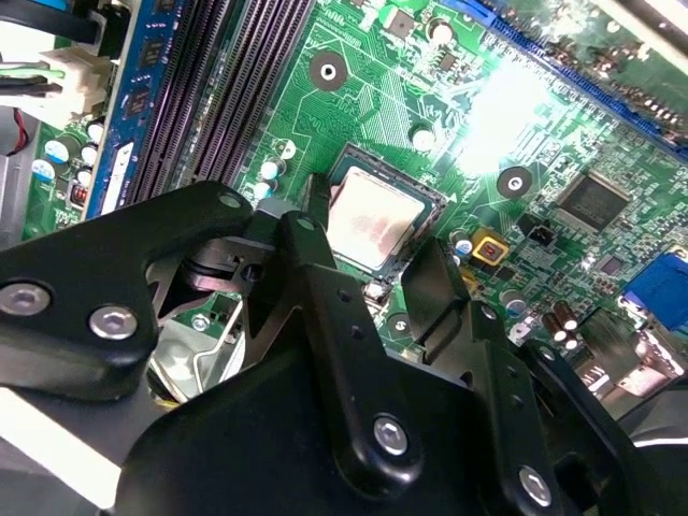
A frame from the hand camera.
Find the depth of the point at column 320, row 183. The depth is 14.4 centimeters.
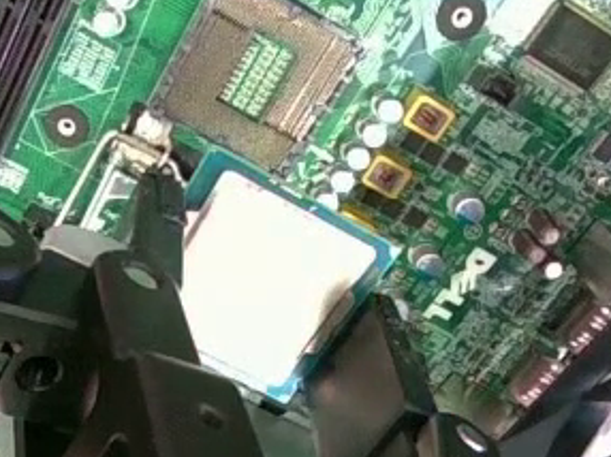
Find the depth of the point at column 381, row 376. The depth is 13.7 centimeters.
